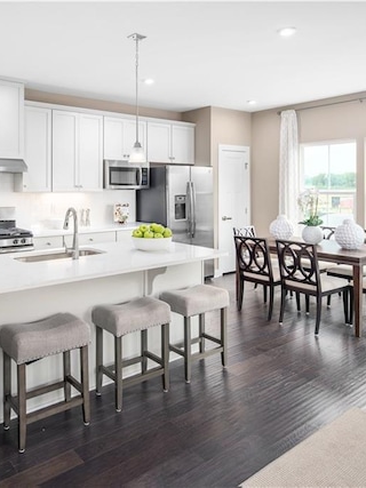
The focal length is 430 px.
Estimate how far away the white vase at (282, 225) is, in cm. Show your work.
Edges: (281, 214), (281, 239)
True size ≈ 27.7 cm
Apparent size = 239 - 214 = 25 px
Distance = focal length × true size / apparent size = 430 × 27.7 / 25 = 476.4 cm
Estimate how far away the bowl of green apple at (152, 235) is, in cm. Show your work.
Edges: (131, 235), (172, 235)
True size ≈ 31.5 cm
Apparent size = 172 - 131 = 41 px
Distance = focal length × true size / apparent size = 430 × 31.5 / 41 = 330.4 cm
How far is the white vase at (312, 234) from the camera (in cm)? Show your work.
Edges: (301, 235), (324, 235)
True size ≈ 24.5 cm
Apparent size = 324 - 301 = 23 px
Distance = focal length × true size / apparent size = 430 × 24.5 / 23 = 458.0 cm
